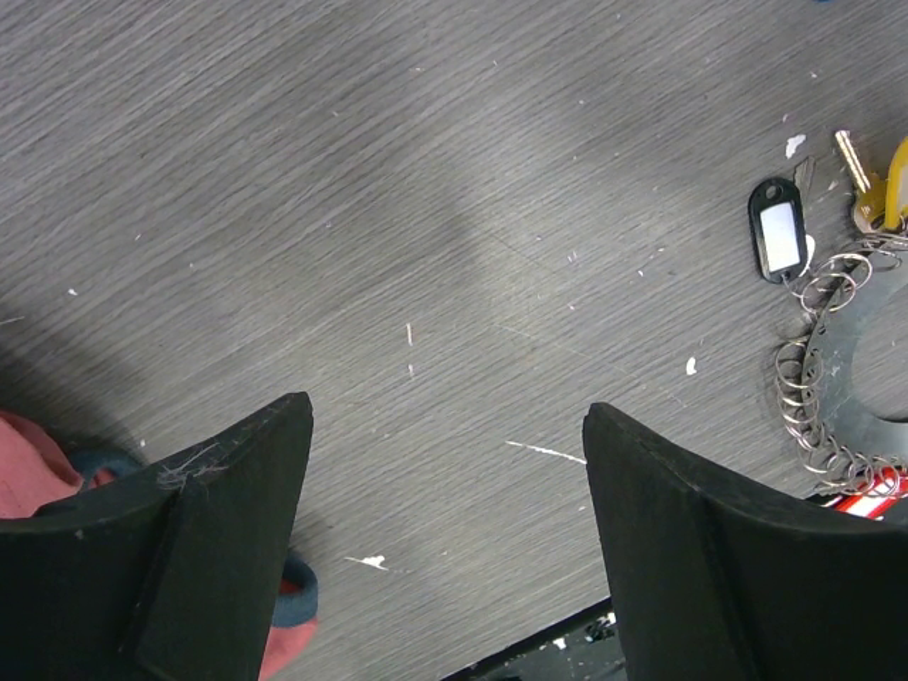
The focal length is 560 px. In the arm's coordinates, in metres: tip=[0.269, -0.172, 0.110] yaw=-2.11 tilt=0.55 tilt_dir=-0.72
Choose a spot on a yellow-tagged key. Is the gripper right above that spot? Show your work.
Yellow-tagged key: at (868, 213)
Spot straight below the gripper: (423, 305)
Error right in the picture ≈ 0.203 m
Error up in the picture ≈ 0.041 m
Picture right, in the arm's axes = (cos(yaw), sin(yaw)) = (cos(-2.11), sin(-2.11)) = (-0.513, -0.858)
Picture up, in the arm's axes = (-sin(yaw), cos(yaw)) = (0.858, -0.513)
Move = error right × picture right + error up × picture up = 0.203 × (-0.513, -0.858) + 0.041 × (0.858, -0.513) = (-0.069, -0.195) m
Goal = tip + move = (0.269, -0.172) + (-0.069, -0.195) = (0.200, -0.367) m
Length of the move = √((-0.069)² + (-0.195)²) = 0.207 m
Lined up (within 0.02 m)? 0.207 ≥ 0.02, so no
